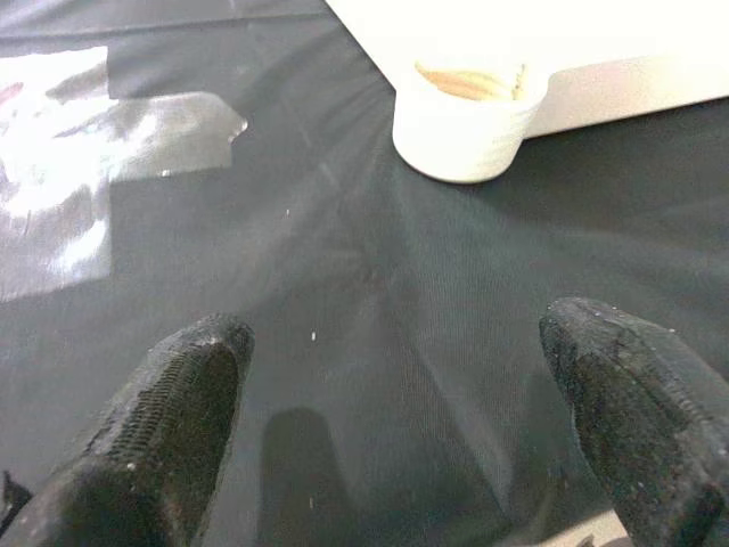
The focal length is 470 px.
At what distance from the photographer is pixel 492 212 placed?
0.188 metres

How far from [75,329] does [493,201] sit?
0.158m

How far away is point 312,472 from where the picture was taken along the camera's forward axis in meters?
0.123

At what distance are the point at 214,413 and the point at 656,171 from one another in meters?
0.219

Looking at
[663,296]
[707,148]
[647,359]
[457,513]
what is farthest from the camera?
[707,148]

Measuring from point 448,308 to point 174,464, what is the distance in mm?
109

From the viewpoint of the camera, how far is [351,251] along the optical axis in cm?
17.1

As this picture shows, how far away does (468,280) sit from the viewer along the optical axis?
16.6 centimetres

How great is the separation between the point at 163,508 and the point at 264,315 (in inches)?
3.61

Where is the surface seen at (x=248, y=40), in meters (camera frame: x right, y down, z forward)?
(-0.066, -0.128, 0.254)

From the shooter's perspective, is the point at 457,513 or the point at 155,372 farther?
the point at 457,513

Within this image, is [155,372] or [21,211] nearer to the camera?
[155,372]

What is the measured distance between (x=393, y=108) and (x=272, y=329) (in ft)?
0.437

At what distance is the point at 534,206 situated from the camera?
0.191m

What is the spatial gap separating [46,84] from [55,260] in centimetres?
11.0

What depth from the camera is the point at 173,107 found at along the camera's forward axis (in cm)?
21.5

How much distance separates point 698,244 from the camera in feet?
0.615

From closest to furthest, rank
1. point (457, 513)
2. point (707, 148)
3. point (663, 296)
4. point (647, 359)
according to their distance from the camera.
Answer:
point (647, 359) → point (457, 513) → point (663, 296) → point (707, 148)

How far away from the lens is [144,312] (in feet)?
0.489

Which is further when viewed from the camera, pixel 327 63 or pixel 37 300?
pixel 327 63

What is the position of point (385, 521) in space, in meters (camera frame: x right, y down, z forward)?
(0.004, 0.063, 0.117)

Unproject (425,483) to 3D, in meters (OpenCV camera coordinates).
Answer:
(0.015, 0.056, 0.123)

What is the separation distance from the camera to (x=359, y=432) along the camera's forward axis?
13.0 cm
